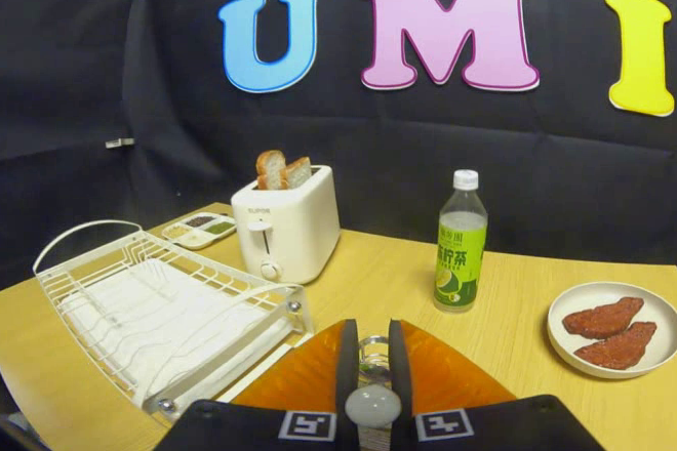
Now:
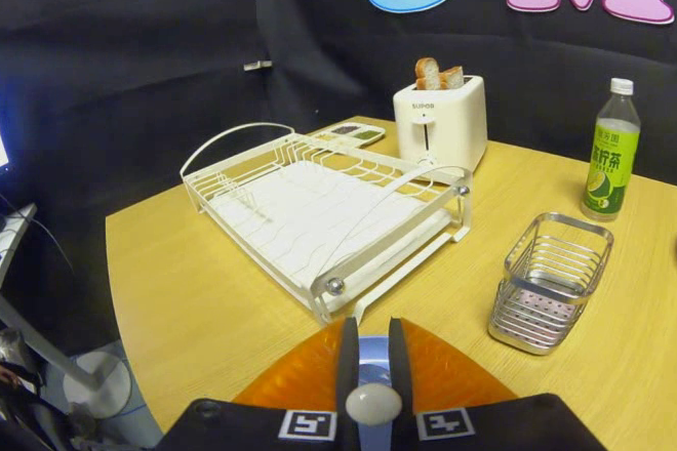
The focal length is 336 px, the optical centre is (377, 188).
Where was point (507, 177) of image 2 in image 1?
[358, 272]
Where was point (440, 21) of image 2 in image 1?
[295, 101]
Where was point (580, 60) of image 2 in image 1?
[435, 139]
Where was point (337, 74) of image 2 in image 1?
[198, 155]
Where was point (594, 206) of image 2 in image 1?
[445, 300]
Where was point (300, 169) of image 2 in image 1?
[148, 268]
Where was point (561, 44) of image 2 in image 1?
[416, 123]
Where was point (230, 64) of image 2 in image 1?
[95, 138]
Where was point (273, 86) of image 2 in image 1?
[135, 166]
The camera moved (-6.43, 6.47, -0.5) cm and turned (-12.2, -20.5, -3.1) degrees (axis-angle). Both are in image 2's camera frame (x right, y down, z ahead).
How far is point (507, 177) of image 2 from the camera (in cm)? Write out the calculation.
Match in image 1: (358, 272)
Lens distortion: too large to triangulate
Depth by eye: about 53.0 cm
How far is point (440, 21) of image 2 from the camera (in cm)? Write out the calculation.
Match in image 1: (295, 101)
Lens distortion: too large to triangulate
Depth by eye: about 65.7 cm
